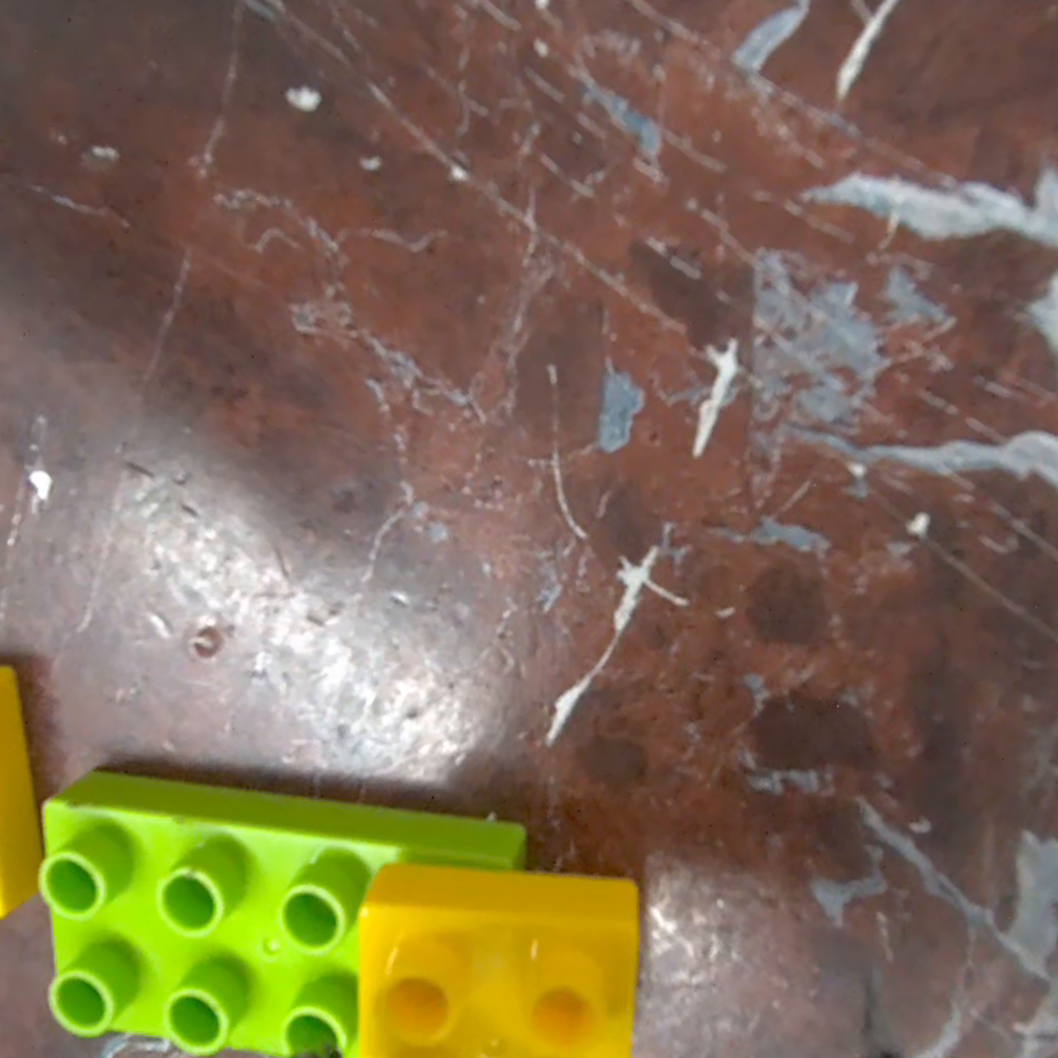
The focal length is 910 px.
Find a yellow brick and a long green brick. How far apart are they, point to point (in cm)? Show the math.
Yellow brick: at (496, 1023), depth ≈ 10.2 cm
Long green brick: at (218, 925), depth ≈ 11.5 cm
Gap in the image plane ≈ 3.7 cm
Depth gap = 11.5 - 10.2 = 1.3 cm
Straight-line distance = sqrt(gap in the image plane^2 + depth gap^2) = sqrt(3.7^2 + 1.3^2) = 3.9 cm
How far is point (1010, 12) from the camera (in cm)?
9.4
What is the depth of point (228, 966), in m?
0.118
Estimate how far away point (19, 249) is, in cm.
11.5
